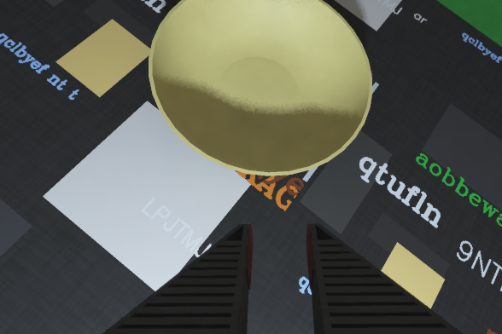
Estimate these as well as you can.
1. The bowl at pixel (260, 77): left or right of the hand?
Left.
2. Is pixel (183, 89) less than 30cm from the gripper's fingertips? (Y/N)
Y.
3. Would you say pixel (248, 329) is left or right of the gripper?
Left.
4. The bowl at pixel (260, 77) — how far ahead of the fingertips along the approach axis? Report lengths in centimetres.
23.3cm.
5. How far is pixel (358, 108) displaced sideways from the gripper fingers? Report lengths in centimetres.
Right: 7.4cm.
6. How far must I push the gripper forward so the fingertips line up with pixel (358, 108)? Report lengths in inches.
7.3in.
